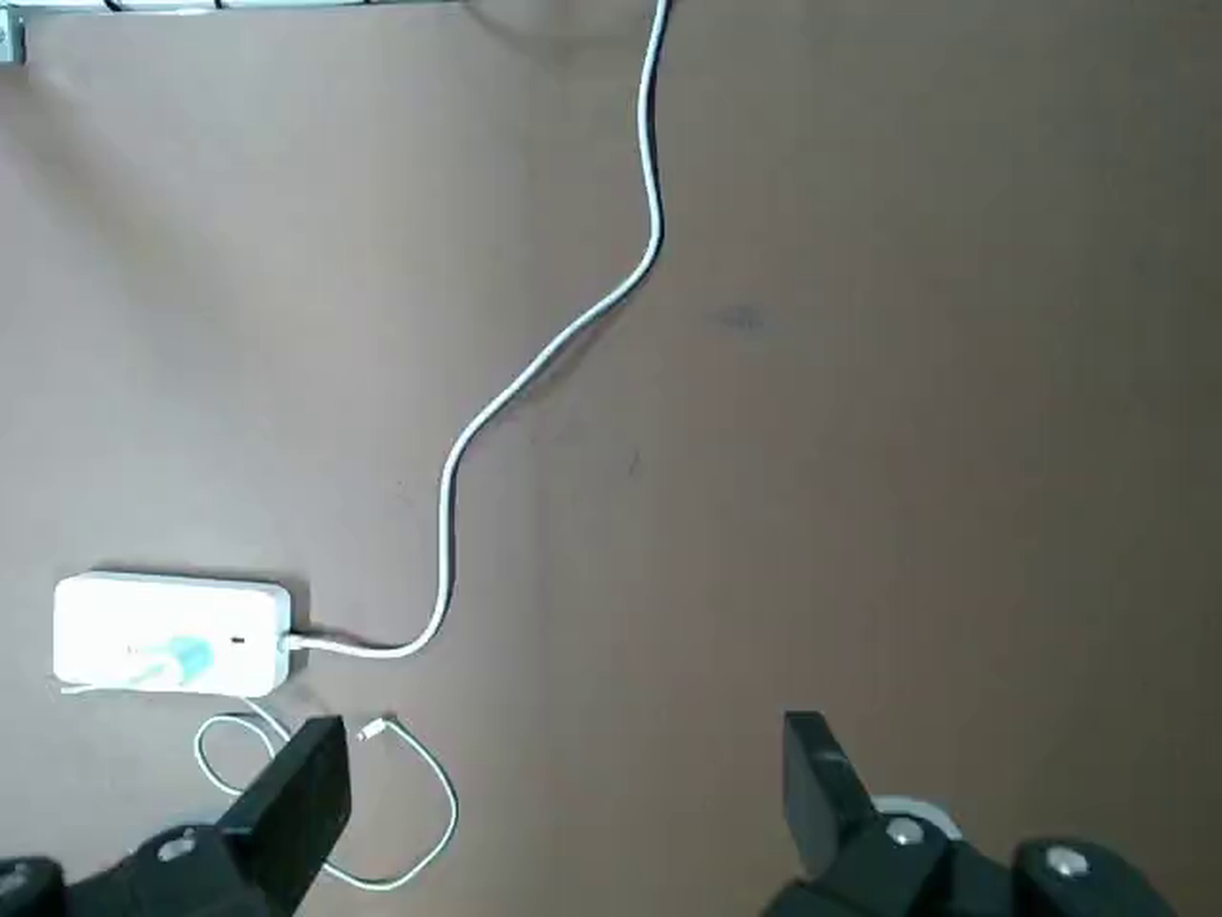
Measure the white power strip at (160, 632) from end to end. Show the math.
Actual size ≈ 18.7 cm
Opposite edges: (54, 626), (283, 641)
Size in pixels = √((283 - 54)² + (641 - 626)²) = 229 px
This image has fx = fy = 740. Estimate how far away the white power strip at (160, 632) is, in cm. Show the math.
Depth = focal length · actual size / size in pixels = 740 · 18.7 / 229 = 60.4 cm
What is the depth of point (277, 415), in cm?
61.2
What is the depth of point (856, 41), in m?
0.59
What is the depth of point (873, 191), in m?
0.60
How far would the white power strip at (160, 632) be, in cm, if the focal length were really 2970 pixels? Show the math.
Depth = focal length · actual size / size in pixels = 2970 · 18.7 / 229 = 242.5 cm
